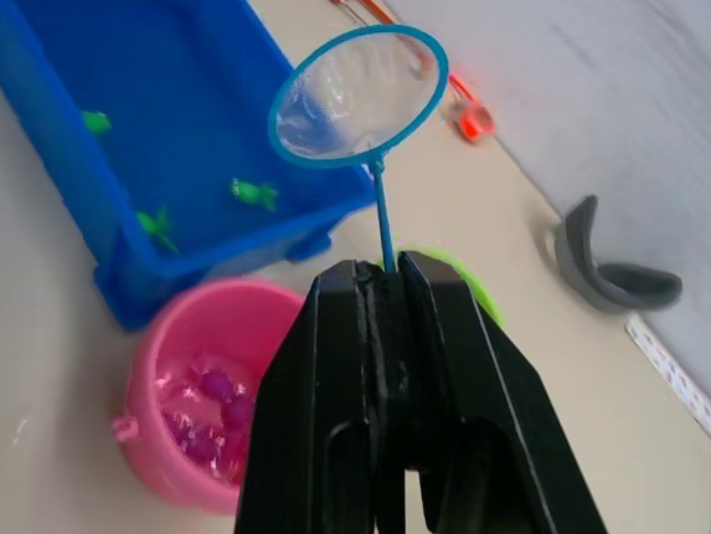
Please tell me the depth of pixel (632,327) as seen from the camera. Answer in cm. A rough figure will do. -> ~63 cm.
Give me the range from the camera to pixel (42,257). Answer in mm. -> ~278 mm.
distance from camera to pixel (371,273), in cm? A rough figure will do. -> ~8 cm.
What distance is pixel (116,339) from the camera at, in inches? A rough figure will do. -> ~11 in.
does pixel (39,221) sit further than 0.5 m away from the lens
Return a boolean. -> False
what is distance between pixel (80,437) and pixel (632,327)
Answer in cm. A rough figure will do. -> ~64 cm.
